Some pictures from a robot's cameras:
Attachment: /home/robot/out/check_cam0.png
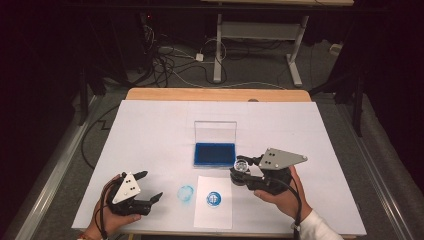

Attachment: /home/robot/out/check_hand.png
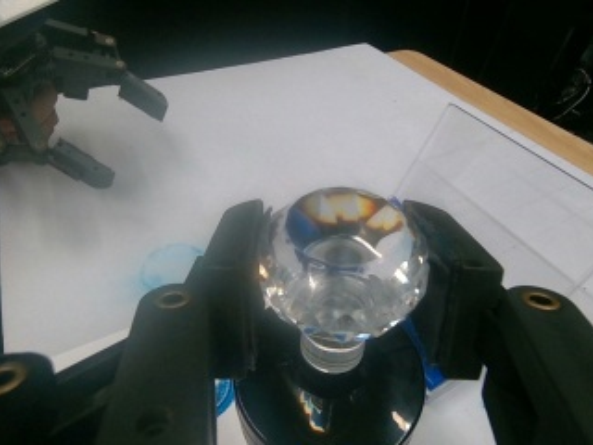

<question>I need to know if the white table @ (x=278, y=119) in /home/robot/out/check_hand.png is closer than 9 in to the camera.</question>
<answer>no</answer>
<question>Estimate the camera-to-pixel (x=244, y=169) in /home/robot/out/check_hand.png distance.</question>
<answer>around 14.4 in</answer>
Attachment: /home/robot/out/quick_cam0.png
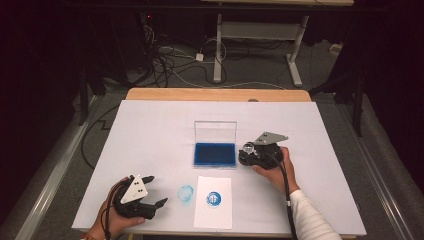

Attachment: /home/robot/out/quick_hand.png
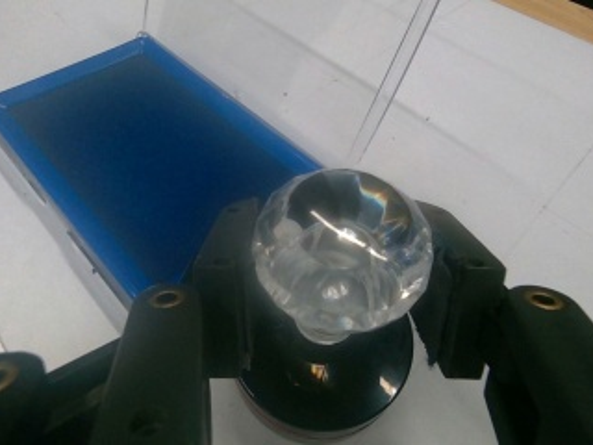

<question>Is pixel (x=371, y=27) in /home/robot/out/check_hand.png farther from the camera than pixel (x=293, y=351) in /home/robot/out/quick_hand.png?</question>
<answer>yes</answer>
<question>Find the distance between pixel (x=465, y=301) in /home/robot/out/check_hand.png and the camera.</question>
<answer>around 3.0 in</answer>
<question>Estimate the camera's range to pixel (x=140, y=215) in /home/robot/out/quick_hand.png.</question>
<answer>around 5.6 in</answer>
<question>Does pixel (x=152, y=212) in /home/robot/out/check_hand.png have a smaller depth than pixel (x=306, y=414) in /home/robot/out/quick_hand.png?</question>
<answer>no</answer>
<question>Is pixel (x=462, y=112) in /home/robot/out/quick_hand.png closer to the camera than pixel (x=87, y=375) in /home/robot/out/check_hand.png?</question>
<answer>no</answer>
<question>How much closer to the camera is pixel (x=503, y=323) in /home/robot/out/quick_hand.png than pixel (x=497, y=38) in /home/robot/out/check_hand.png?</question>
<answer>50.1 in</answer>
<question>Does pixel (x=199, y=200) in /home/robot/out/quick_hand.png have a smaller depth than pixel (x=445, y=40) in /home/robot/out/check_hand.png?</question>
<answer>yes</answer>
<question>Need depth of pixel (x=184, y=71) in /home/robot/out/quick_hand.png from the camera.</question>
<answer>around 7.5 in</answer>
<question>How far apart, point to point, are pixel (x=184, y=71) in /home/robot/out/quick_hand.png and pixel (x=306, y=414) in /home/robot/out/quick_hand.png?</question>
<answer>around 6.4 in</answer>
